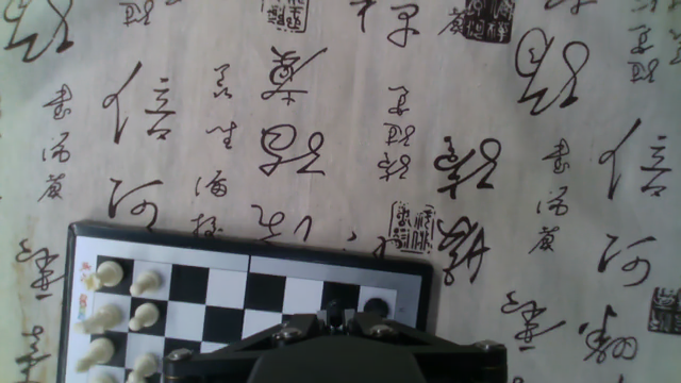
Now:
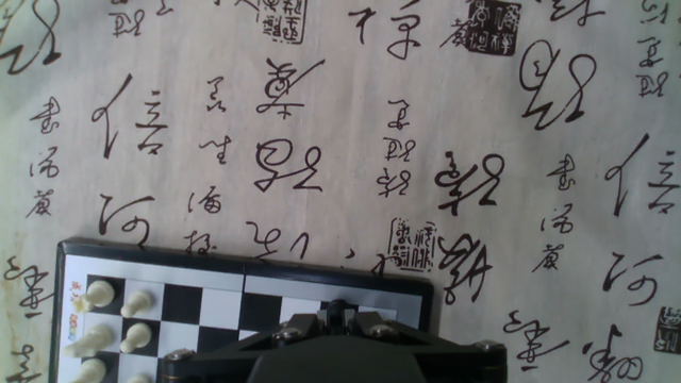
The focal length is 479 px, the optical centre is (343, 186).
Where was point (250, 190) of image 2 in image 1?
[255, 175]
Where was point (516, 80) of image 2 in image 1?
[512, 67]
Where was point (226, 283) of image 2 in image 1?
[231, 264]
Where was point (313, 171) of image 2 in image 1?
[316, 156]
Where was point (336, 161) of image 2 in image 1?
[338, 146]
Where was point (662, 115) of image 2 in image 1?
[653, 100]
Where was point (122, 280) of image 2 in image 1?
[131, 260]
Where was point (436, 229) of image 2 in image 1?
[435, 212]
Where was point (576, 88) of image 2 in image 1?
[569, 75]
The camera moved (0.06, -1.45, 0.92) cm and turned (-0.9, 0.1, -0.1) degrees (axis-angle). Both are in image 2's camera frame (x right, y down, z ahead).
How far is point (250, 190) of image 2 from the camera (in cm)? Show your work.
In image 1: (255, 175)
Lens distortion: small
Corrected for the turn = (255, 175) rotated by (0.9, -0.1, 0.1) degrees = (254, 167)
Parallax in y = 167 - 190 = -23 px
Pixels from centre = 167 - 186 = -19 px
Depth = (focal length × move down - pixels from centre × move ahead) / parallax = (479 × (-1.45) - (-19) × 0.92) / (-23) = (-694.55 - (-17.48)) / (-23) = -677.07 / (-23) = 29.4 cm
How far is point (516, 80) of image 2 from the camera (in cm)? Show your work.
In image 1: (512, 67)
Lens distortion: small
Corrected for the turn = (512, 67) rotated by (0.9, -0.1, 0.1) degrees = (512, 59)
Parallax in y = 59 - 80 = -21 px
Pixels from centre = 59 - 186 = -127 px
Depth = (focal length × move down - pixels from centre × move ahead) / parallax = (479 × (-1.45) - (-127) × 0.92) / (-21) = (-694.55 - (-116.84)) / (-21) = -577.71 / (-21) = 27.5 cm
